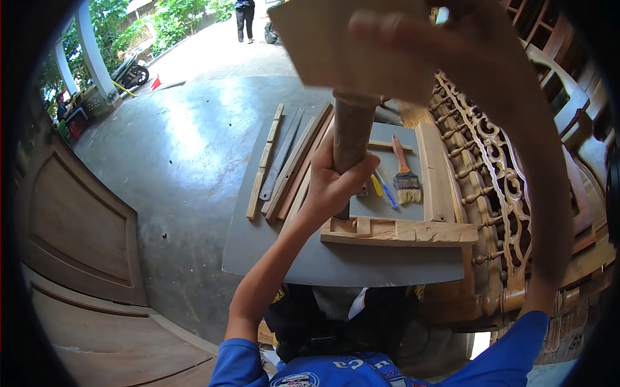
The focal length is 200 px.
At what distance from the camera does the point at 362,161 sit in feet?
0.599

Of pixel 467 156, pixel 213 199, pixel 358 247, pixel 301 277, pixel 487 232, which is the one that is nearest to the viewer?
pixel 301 277

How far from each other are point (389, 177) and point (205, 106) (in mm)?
1621

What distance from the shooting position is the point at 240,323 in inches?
8.79

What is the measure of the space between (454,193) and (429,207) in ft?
1.213

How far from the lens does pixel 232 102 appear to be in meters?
1.334

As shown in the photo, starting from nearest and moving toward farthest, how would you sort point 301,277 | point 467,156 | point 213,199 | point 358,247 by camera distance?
1. point 301,277
2. point 358,247
3. point 467,156
4. point 213,199

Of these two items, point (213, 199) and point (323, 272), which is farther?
point (213, 199)

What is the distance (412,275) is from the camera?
30.6cm

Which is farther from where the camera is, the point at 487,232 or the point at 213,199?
the point at 213,199

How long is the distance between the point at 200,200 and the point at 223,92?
120.5cm

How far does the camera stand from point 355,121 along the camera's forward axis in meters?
0.147

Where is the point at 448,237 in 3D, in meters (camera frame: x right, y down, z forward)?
(0.235, 0.072, 0.300)

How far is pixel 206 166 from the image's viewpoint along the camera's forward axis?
3.305ft

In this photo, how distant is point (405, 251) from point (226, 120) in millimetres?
1356

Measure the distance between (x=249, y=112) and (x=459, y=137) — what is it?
1.292 meters

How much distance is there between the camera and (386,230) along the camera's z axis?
0.314 m

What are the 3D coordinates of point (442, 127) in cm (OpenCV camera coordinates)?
(59.4, -33.8, 78.3)

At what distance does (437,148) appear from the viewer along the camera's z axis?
1.338 feet

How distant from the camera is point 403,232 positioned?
0.306 m

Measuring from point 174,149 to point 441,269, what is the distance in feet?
4.918

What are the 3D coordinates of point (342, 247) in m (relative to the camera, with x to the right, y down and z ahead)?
(0.040, 0.084, 0.328)
